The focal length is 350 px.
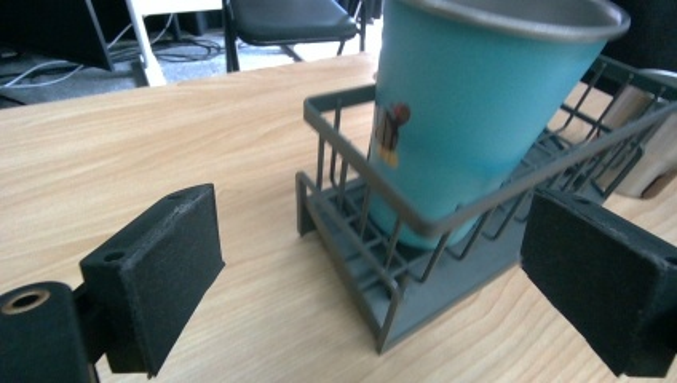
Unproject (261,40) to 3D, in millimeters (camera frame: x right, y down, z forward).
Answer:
(-220, -430, 981)

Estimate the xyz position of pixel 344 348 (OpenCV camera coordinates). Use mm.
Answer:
(3, 84, 185)

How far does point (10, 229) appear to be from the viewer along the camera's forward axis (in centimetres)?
22.2

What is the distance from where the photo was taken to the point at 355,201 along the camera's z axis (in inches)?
8.13

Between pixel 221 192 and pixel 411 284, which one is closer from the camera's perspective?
pixel 411 284

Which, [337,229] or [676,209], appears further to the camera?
[676,209]

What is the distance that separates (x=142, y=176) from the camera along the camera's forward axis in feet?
0.874

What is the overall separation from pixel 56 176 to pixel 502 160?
302 mm

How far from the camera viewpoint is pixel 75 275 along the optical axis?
0.202m

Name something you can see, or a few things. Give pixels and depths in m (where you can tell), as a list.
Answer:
- teal cup [470,112]: 0.116 m
- dark wire rack [384,264]

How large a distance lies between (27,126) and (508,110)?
37.7cm

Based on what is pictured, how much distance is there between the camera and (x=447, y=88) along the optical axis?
0.113 metres

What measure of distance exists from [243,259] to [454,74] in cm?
16.8

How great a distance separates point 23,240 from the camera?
0.711 ft

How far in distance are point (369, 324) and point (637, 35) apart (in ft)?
4.329

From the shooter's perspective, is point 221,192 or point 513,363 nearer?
point 513,363

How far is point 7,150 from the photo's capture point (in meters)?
0.275

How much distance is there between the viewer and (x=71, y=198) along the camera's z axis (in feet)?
0.802
